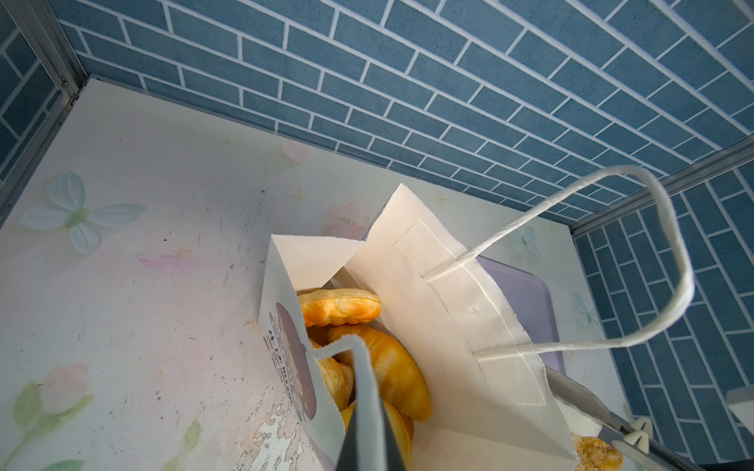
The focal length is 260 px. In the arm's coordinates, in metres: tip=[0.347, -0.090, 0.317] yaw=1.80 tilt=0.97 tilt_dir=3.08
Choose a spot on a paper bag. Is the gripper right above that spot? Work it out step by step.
Paper bag: at (448, 311)
Where the gripper would land: (340, 405)
Gap right in the image ≈ 0.098 m
Gap up in the image ≈ 0.057 m
Image right, in the arm's axes = (cos(yaw), sin(yaw)) = (cos(1.80), sin(1.80)) = (-0.227, 0.974)
Image up, in the arm's axes = (-sin(yaw), cos(yaw)) = (-0.974, -0.227)
Move = gap right × image right + gap up × image up = 0.098 × (-0.227, 0.974) + 0.057 × (-0.974, -0.227) = (-0.078, 0.083) m
Goal = tip + move = (0.347, -0.090) + (-0.078, 0.083) = (0.269, -0.007) m
Length of the move = √((-0.078)² + 0.083²) = 0.114 m
Lined up (within 0.02 m)? 0.114 ≥ 0.02, so no
